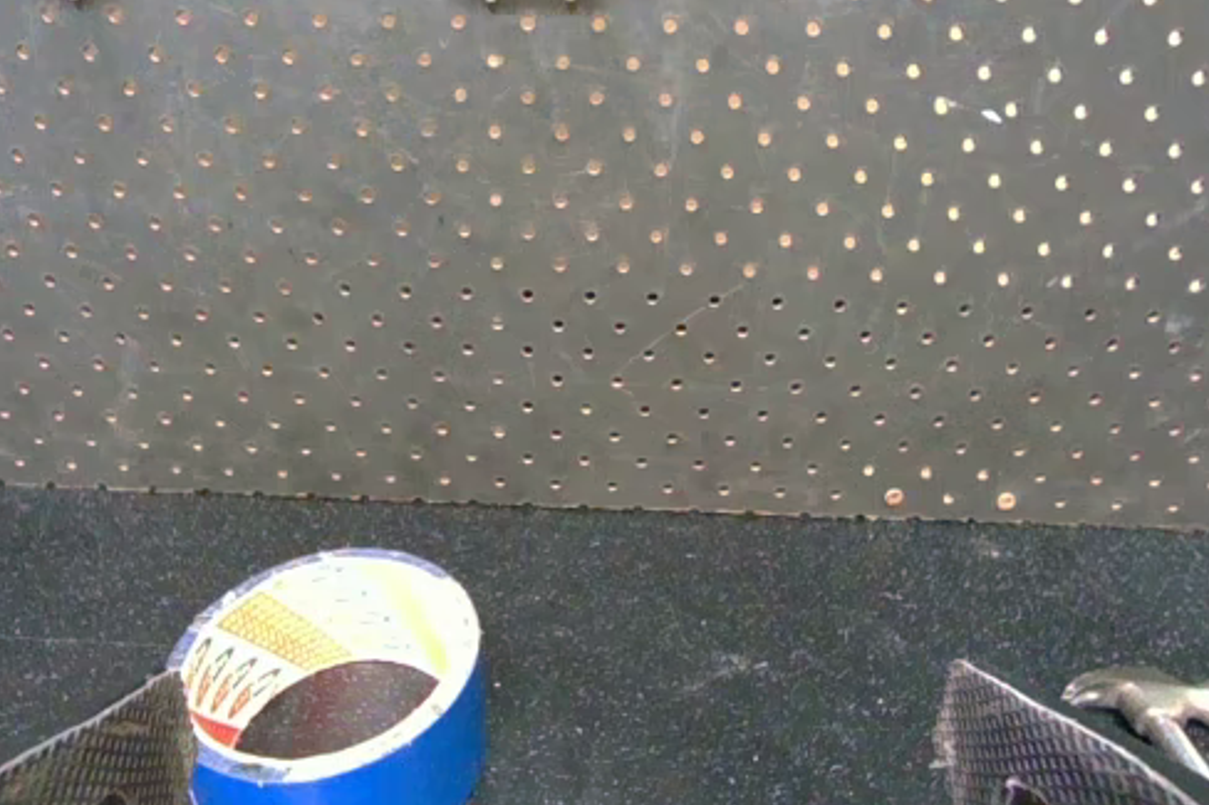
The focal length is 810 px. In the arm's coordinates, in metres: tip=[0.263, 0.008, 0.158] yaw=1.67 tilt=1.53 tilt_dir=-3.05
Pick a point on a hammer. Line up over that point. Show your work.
Hammer: pixel (1140, 692)
Spot straight below the gripper: below the picture
Offset right in the picture ~ 0.193 m
Offset up in the picture ~ 0.121 m
Picture right, in the arm's axes = (cos(yaw), sin(yaw)) = (cos(1.67), sin(1.67)) = (-0.099, 0.995)
Picture up, in the arm's axes = (-sin(yaw), cos(yaw)) = (-0.995, -0.099)
Move = offset right * picture right + offset up * picture up = 0.193 * (-0.099, 0.995) + 0.121 * (-0.995, -0.099) = (-0.140, 0.180) m
New position = tip + move = (0.263, 0.008) + (-0.140, 0.180) = (0.123, 0.188) m
Distance to move = sqrt((-0.140)**2 + 0.180**2) = 0.228 m
Already lined up (within 0.02 m)? 0.228 >= 0.02, so no
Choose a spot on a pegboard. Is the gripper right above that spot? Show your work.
Pegboard: pixel (875, 246)
Spot straight below the gripper: below the picture
Offset right in the picture ~ 0.117 m
Offset up in the picture ~ 0.241 m
Picture right, in the arm's axes = (cos(yaw), sin(yaw)) = (cos(1.67), sin(1.67)) = (-0.099, 0.995)
Picture up, in the arm's axes = (-sin(yaw), cos(yaw)) = (-0.995, -0.099)
Move = offset right * picture right + offset up * picture up = 0.117 * (-0.099, 0.995) + 0.241 * (-0.995, -0.099) = (-0.251, 0.093) m
New position = tip + move = (0.263, 0.008) + (-0.251, 0.093) = (0.012, 0.101) m
Distance to move = sqrt((-0.251)**2 + 0.093**2) = 0.268 m
Lined up (within 0.02 m)? 0.268 >= 0.02, so no
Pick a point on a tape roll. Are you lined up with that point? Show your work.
Tape roll: pixel (325, 660)
Spot straight below the gripper: below the picture
Offset right in the picture ~ -0.087 m
Offset up in the picture ~ 0.138 m
Picture right, in the arm's axes = (cos(yaw), sin(yaw)) = (cos(1.67), sin(1.67)) = (-0.099, 0.995)
Picture up, in the arm's axes = (-sin(yaw), cos(yaw)) = (-0.995, -0.099)
Move = offset right * picture right + offset up * picture up = -0.087 * (-0.099, 0.995) + 0.138 * (-0.995, -0.099) = (-0.129, -0.100) m
New position = tip + move = (0.263, 0.008) + (-0.129, -0.100) = (0.134, -0.092) m
Distance to move = sqrt((-0.129)**2 + (-0.100)**2) = 0.163 m
Lined up (within 0.02 m)? 0.163 >= 0.02, so no
